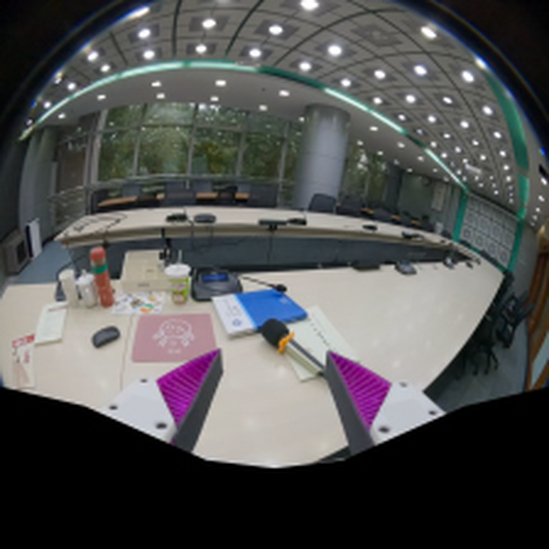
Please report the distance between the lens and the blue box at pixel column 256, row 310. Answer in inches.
28.9 in.

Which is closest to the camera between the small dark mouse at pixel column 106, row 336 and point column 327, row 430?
Point column 327, row 430.

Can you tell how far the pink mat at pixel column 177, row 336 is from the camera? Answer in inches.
23.0 in.

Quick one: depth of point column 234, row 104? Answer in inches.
147.4 in.

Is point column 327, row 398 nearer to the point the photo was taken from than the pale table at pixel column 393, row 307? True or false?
True.

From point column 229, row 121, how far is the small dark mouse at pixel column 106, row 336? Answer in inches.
220.4 in.

